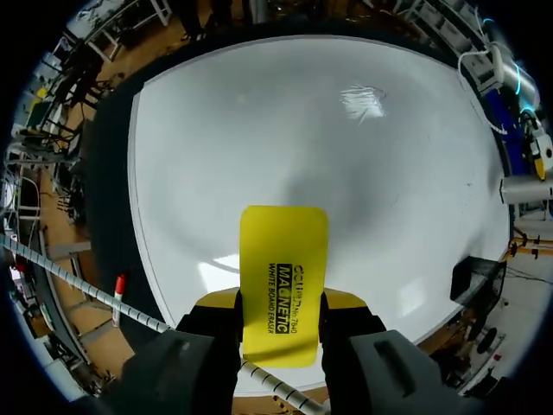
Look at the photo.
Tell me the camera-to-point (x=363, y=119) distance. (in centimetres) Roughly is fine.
20 centimeters.
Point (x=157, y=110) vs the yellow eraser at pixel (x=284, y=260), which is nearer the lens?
The yellow eraser at pixel (x=284, y=260).
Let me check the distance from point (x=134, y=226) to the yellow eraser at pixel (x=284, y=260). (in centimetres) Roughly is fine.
23 centimeters.
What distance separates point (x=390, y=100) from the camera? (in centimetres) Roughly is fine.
20 centimeters.
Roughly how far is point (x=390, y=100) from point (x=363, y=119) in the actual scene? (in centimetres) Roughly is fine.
8 centimeters.
